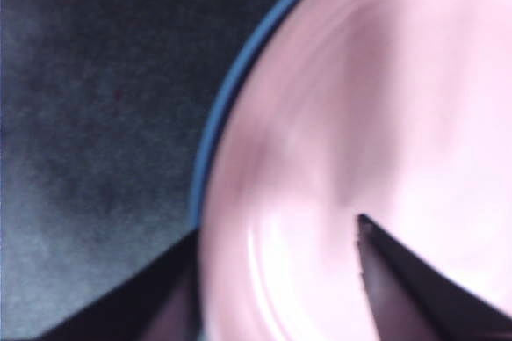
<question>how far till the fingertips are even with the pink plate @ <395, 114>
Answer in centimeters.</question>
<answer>1.1 cm.</answer>
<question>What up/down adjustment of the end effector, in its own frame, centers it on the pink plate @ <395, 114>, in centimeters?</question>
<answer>Up: 3.3 cm.</answer>
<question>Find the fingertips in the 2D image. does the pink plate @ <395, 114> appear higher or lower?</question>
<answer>Higher.</answer>
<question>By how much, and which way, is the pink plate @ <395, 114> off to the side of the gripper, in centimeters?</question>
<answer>Right: 3.2 cm.</answer>
